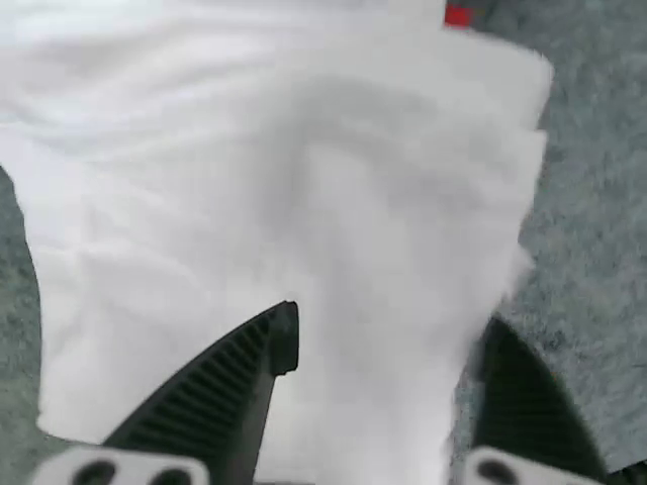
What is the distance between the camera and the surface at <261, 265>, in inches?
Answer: approx. 8.6 in
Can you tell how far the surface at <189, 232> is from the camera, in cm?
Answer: approx. 21.4 cm
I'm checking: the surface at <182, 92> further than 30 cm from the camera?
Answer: no
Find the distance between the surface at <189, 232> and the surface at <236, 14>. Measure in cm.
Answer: approx. 9.9 cm
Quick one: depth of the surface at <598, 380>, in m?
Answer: approx. 0.263 m
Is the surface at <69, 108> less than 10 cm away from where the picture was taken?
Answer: no
